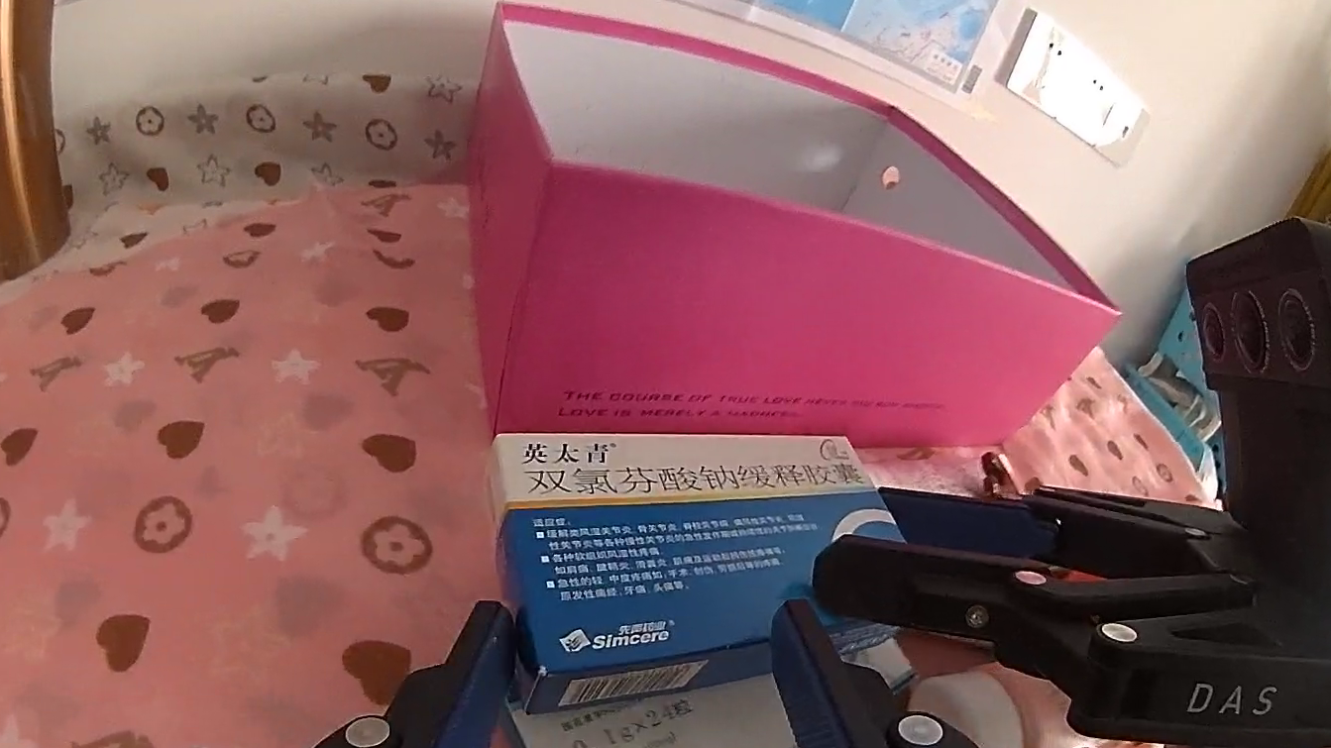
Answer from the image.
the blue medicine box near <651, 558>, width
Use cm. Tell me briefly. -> About 6.1cm.
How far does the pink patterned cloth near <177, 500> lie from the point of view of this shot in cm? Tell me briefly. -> Maybe 15.1cm.
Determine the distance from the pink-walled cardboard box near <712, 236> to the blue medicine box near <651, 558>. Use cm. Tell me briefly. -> Roughly 8.6cm in a straight line.
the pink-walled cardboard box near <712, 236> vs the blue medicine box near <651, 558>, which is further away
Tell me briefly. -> That would be the pink-walled cardboard box.
